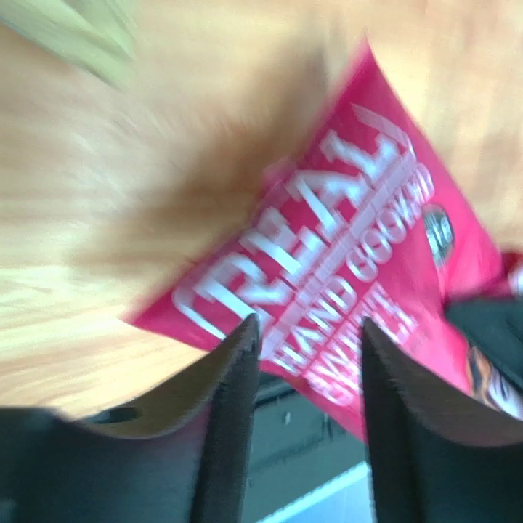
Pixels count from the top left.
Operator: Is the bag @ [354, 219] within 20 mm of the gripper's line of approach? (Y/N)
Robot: N.
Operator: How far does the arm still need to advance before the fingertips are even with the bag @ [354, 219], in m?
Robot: Approx. 0.092 m.
